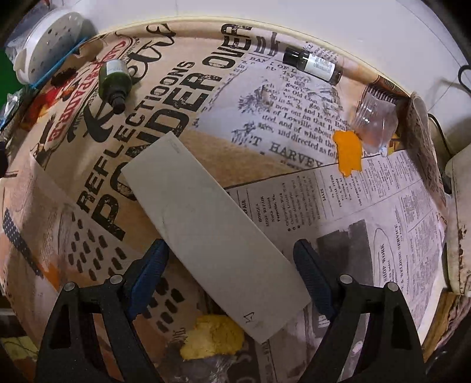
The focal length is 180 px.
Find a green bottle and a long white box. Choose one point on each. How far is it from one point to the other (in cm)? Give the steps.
Green bottle: pixel (114, 81), depth ≈ 12.2 cm
Long white box: pixel (212, 235), depth ≈ 9.8 cm
Offset across the image ≈ 16.6 cm
Depth offset = 12.2 - 9.8 = 2.4 cm
Distance = sqrt(offset across the image^2 + depth offset^2) = sqrt(16.6^2 + 2.4^2) = 16.8 cm
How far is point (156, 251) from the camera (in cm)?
9.1
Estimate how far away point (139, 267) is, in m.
0.077
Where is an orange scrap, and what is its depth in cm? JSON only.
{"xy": [348, 153], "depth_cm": 13.3}
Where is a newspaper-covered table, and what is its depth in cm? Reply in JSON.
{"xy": [382, 221], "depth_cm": 11.4}
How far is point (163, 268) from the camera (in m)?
0.095
